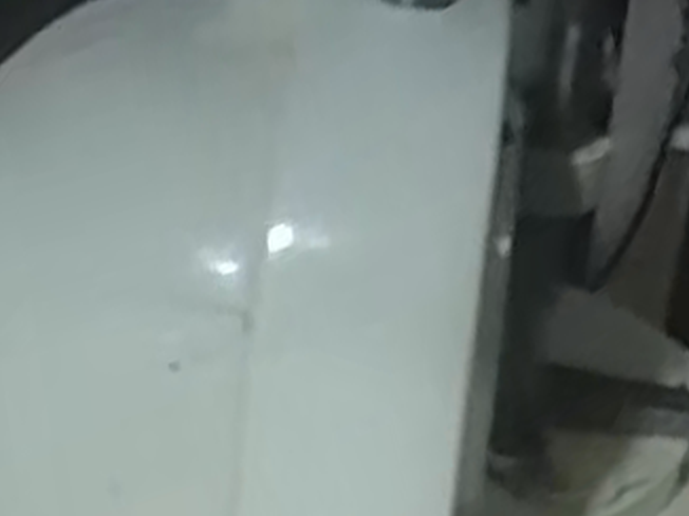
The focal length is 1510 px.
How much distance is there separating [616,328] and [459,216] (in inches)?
15.11

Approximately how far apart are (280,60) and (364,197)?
64 millimetres

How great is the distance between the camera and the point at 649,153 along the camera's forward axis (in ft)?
3.154

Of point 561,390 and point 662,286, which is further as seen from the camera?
point 662,286

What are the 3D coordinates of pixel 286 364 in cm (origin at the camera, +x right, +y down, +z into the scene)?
(-2.0, 3.7, 52.2)

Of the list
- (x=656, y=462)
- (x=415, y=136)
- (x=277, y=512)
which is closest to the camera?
(x=277, y=512)

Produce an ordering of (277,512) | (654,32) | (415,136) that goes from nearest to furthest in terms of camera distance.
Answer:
(277,512) < (415,136) < (654,32)

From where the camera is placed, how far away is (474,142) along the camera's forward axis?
620 mm

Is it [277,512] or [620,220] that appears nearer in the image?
[277,512]

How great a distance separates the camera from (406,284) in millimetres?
646

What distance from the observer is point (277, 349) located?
517 millimetres

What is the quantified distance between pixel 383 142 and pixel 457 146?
0.125 feet

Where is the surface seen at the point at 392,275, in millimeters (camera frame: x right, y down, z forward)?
(20, 8, 637)

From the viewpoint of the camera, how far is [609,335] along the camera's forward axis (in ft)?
3.257

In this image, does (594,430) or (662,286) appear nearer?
(594,430)

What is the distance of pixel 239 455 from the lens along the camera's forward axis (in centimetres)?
51.8

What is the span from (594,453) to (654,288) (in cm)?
34.4

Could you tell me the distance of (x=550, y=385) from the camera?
0.684 m

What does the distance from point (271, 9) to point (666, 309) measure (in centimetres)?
47.6

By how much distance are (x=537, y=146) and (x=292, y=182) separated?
0.327 ft

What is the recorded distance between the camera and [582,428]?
0.689 meters

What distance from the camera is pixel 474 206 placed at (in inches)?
25.29

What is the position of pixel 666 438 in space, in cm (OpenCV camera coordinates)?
(14.6, 8.2, 68.6)
